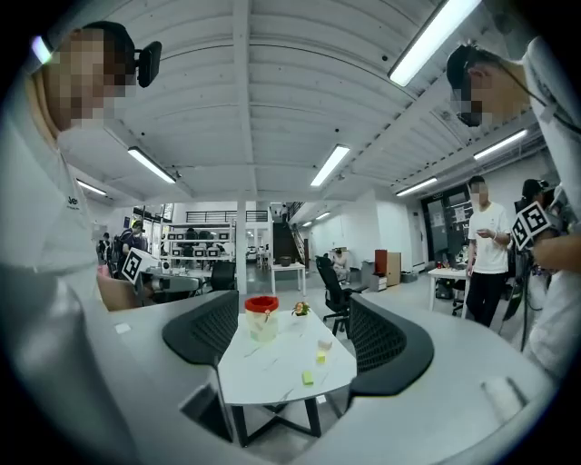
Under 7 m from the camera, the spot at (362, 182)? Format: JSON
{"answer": true}
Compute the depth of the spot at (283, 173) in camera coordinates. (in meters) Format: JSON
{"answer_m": 3.05}
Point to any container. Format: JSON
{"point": [261, 317]}
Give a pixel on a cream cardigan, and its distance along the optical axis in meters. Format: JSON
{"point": null, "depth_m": null}
